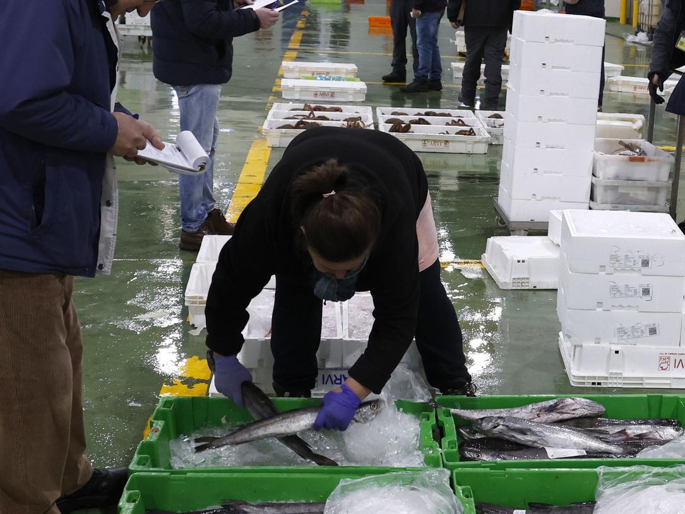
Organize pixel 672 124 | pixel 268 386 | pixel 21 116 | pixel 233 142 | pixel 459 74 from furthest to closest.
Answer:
pixel 459 74, pixel 672 124, pixel 233 142, pixel 268 386, pixel 21 116

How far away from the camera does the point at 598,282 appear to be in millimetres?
4366

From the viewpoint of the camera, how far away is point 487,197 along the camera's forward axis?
302 inches

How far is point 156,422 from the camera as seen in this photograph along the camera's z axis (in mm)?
3432

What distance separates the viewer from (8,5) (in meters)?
2.49

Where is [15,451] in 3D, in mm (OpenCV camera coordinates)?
(-908, 540, 2886)

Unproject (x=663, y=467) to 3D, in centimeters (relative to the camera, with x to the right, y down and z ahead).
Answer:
(99, 65, 326)

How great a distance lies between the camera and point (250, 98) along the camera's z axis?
11664mm

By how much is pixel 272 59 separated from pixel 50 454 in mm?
12635

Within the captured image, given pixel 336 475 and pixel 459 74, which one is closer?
pixel 336 475

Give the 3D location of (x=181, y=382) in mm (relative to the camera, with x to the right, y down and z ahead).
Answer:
(-676, 525, 4374)

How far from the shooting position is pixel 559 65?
622cm

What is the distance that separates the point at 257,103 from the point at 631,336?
24.6ft

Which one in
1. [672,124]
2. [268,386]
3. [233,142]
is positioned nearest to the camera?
[268,386]

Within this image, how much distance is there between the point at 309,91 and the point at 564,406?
788 centimetres

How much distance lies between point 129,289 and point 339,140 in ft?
9.23

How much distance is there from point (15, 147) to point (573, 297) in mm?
2573

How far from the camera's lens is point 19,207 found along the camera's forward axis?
8.72 feet

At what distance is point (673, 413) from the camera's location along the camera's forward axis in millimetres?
3824

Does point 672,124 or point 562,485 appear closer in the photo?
point 562,485

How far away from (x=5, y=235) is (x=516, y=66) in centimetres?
429

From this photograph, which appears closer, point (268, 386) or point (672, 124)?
point (268, 386)

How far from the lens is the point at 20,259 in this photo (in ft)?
8.77
